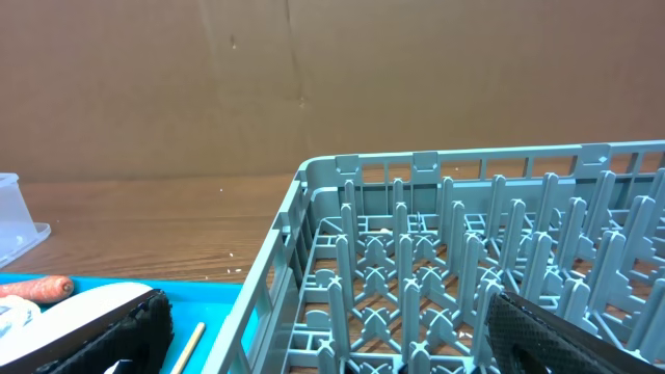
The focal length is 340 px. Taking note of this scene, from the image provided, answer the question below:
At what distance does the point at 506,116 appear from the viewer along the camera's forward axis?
0.55 m

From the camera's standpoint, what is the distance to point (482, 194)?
0.40 meters

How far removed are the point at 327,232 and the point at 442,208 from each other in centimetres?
14.6

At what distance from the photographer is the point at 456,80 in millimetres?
540

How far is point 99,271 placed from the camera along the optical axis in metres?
0.43

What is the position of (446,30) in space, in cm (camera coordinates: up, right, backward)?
(23.7, 17.8, -51.2)

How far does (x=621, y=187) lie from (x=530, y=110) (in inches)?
7.74

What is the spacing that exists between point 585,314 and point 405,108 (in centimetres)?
38.6

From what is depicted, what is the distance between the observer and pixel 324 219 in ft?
1.46

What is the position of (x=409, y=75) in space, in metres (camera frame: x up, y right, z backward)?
(0.179, 0.130, -0.546)

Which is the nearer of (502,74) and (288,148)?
(502,74)

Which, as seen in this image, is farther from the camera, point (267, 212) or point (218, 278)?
point (267, 212)

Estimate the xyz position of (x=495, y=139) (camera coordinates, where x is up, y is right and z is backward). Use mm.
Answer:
(78, 282, -571)

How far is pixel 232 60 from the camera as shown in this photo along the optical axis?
22.60 inches

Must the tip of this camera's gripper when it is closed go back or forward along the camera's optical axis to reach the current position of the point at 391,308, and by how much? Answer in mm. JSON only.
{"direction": "forward", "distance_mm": 220}

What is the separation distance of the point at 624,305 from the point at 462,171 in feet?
1.01

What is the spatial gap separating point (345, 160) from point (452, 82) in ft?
0.84

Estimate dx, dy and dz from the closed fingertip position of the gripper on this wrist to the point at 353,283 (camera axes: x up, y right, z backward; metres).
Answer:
(-0.066, 0.025, -0.256)

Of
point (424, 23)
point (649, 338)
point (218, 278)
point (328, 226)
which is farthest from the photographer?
point (424, 23)

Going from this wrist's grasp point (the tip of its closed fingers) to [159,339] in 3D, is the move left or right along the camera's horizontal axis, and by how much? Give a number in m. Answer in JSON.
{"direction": "left", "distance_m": 0.045}

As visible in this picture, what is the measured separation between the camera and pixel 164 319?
9.2 centimetres

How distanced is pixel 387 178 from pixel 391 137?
19.6 cm

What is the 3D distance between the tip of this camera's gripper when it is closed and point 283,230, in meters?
0.22

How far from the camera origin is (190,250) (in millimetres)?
448

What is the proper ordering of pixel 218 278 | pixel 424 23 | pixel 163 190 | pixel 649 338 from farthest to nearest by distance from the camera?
pixel 163 190, pixel 424 23, pixel 218 278, pixel 649 338

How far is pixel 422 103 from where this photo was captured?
0.56 m

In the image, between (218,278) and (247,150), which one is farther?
(247,150)
